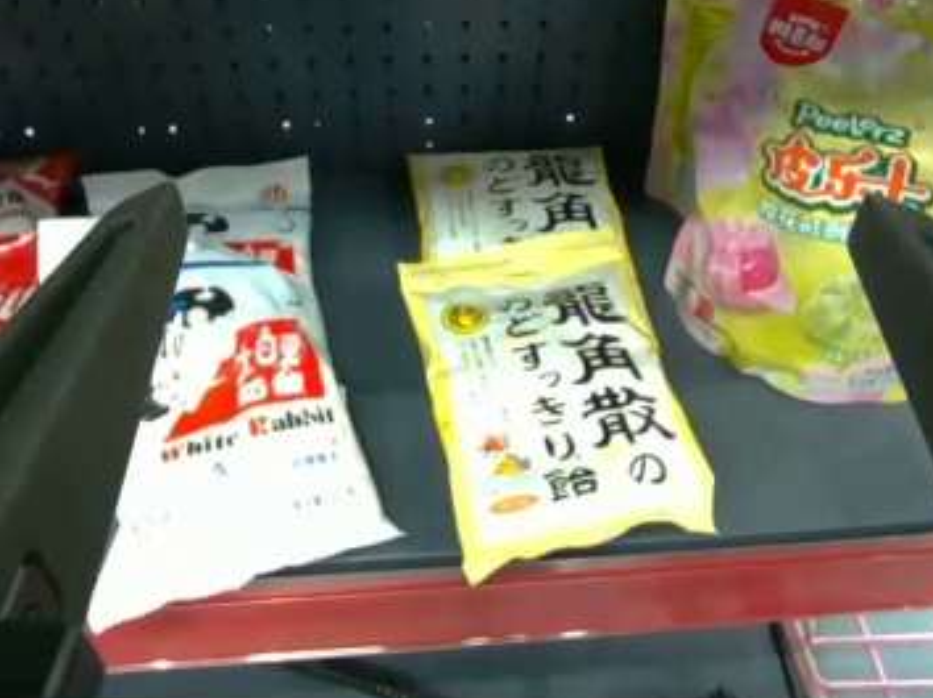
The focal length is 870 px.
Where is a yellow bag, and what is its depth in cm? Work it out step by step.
Position in the image: (575, 456)
Opposite edges: (437, 424), (661, 375)
Size in the image = sqrt((661 - 437)^2 + (424 - 375)^2) = 229 px
Physical size: about 10.3 cm
Distance = focal length * physical size / size in the image = 870 * 10.3 / 229 = 39.1 cm
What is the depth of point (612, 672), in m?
0.62
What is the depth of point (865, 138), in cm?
33.8
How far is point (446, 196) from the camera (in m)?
0.47
